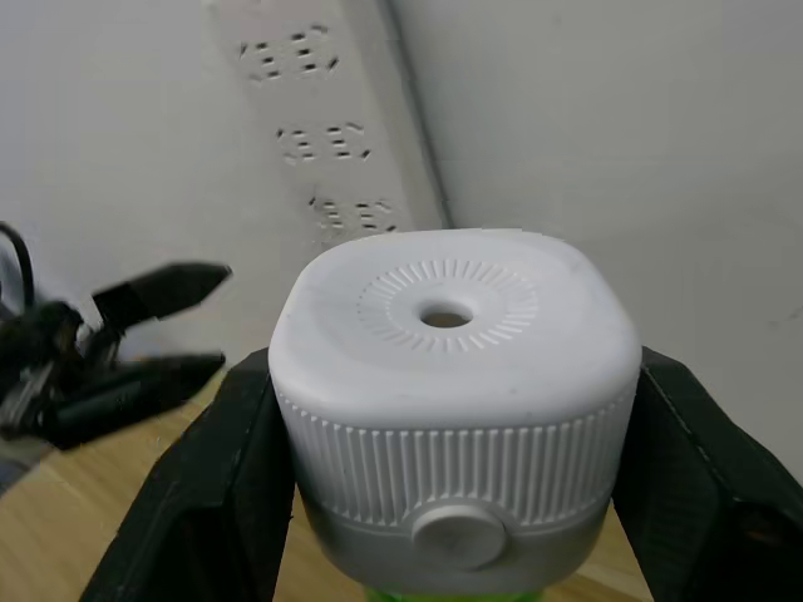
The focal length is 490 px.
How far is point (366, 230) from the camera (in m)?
0.290
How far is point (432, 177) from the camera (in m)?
0.265
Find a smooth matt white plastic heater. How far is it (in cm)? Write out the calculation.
Position in the image: (456, 366)
Edges: (282, 412), (629, 412)
Apparent size = 629 - 282 = 347 px
Physical size ≈ 4.8 cm
Distance = focal length × physical size / apparent size = 490 × 4.8 / 347 = 6.8 cm
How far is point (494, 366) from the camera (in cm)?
6.5
